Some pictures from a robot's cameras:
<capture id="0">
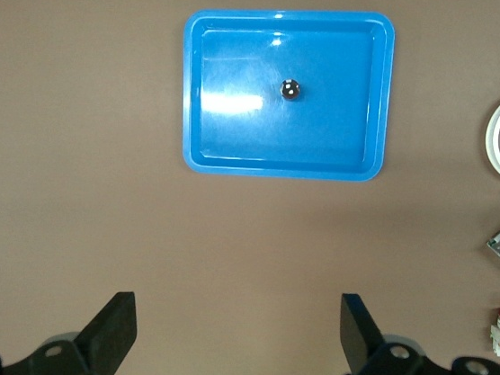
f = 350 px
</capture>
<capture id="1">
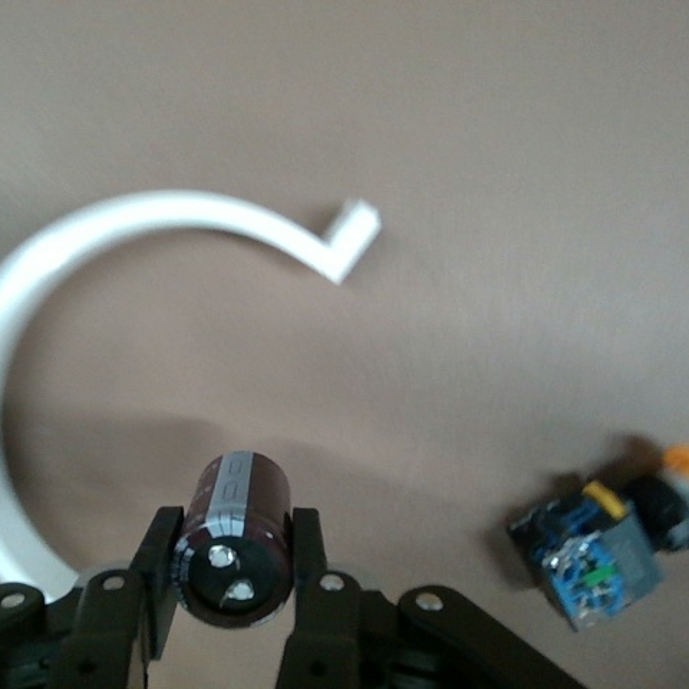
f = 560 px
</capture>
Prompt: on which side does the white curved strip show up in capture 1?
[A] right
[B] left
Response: B

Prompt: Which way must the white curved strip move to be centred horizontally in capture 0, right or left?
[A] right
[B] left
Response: B

